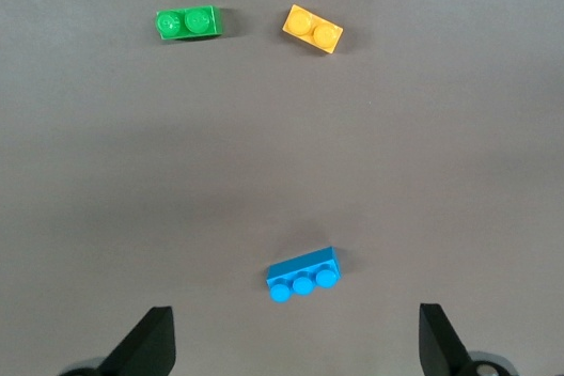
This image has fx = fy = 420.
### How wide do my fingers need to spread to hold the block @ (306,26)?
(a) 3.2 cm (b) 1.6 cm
a

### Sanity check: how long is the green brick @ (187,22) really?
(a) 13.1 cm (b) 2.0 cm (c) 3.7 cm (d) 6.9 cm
d

